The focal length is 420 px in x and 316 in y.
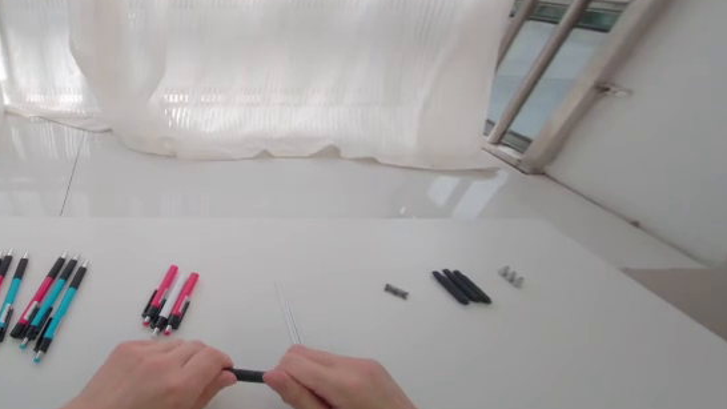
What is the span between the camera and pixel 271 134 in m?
0.975

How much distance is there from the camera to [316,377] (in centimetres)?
37.7

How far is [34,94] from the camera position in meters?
0.784

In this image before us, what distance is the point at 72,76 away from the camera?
2.602ft

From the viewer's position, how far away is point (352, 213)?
1.460 meters

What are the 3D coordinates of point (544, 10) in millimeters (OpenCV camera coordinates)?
(337, -501, 980)

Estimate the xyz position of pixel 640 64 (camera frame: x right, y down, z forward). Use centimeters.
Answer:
(40.3, -31.0, 89.9)

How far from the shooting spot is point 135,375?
12.90 inches

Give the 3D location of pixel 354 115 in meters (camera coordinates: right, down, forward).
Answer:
(0.002, -0.263, 1.054)

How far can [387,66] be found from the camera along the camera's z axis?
3.358 feet

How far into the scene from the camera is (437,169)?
1063 millimetres

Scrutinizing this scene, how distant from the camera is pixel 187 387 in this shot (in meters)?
0.332
